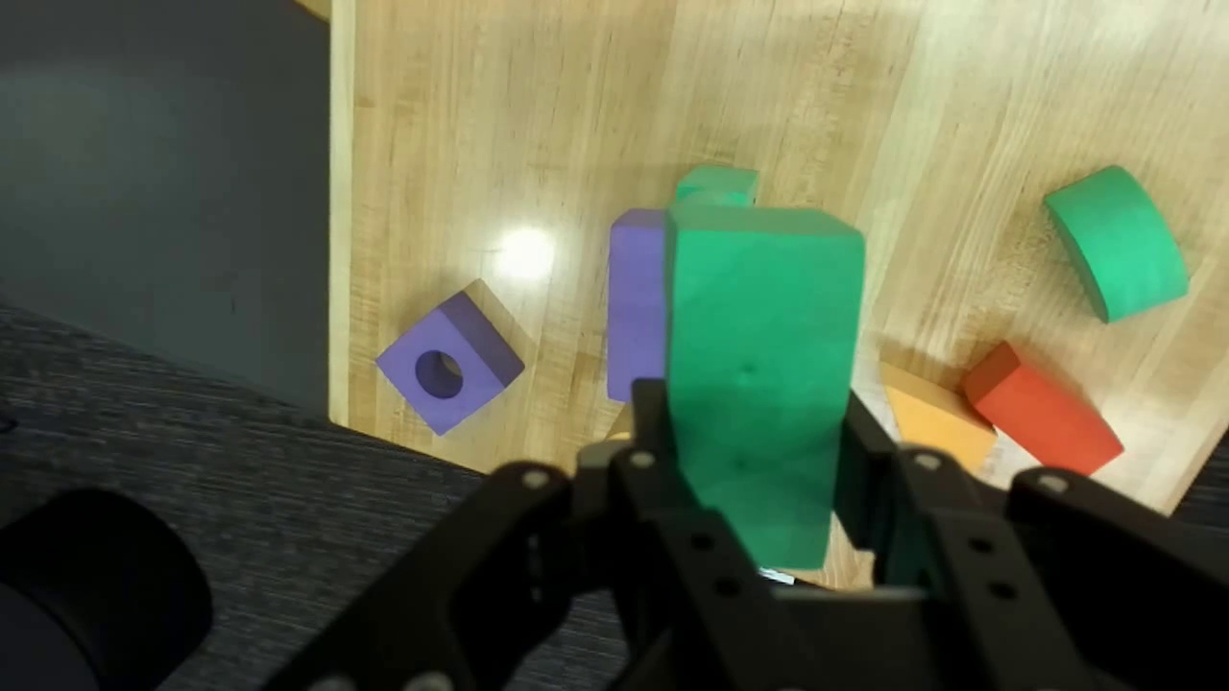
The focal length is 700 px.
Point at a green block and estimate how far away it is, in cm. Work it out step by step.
Pixel: (763, 307)
Opposite edges: (667, 382), (850, 390)
Span in pixels = √((850 − 667)² + (390 − 382)²) = 183 px
True span ≈ 3.8 cm
Depth = focal length × true span ÷ span in pixels = 700 × 3.8 ÷ 183 = 14.5 cm
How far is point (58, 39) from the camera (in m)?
1.750
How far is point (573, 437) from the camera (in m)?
0.538
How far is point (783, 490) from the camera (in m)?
0.152
